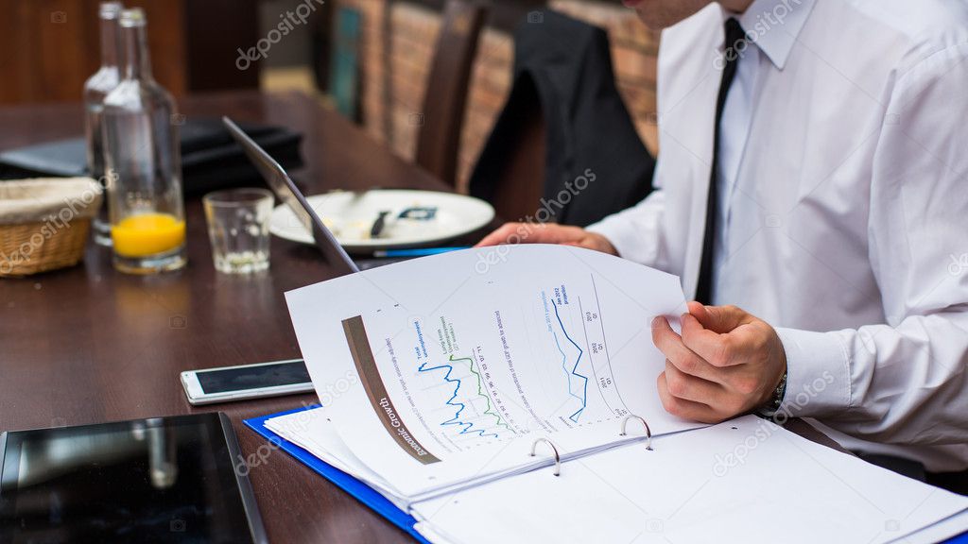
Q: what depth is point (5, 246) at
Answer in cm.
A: It's about 140.2 centimeters away.
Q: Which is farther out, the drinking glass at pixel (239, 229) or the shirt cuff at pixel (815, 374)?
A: The drinking glass lies farther out.
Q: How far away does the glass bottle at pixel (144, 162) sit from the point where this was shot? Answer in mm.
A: Maybe 1492 millimeters.
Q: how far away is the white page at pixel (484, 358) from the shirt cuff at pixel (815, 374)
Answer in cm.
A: Just about 26.6 centimeters.
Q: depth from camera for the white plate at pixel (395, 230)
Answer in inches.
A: I'd estimate 62.1 inches.
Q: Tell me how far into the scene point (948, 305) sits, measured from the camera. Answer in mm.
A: Around 1214 millimeters.
